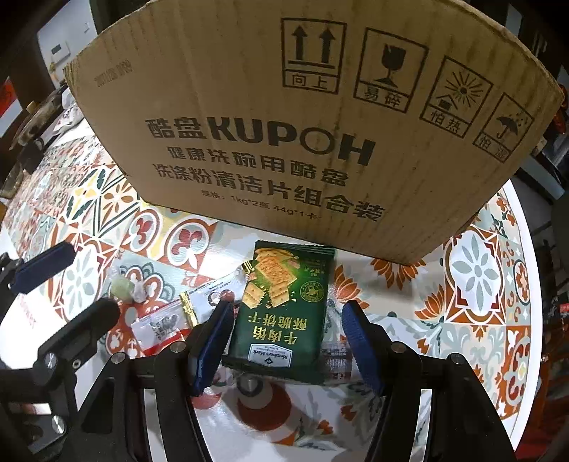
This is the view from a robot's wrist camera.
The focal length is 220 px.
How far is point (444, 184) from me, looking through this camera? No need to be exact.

About 7 centimetres.

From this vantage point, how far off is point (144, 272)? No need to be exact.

Roughly 15 centimetres.

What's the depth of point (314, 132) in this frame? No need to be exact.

7 centimetres.

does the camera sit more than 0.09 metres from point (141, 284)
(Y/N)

Y.

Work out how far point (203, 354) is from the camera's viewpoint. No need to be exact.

The camera is 7 centimetres from point (203, 354).

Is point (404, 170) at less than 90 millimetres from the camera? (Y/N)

Y.

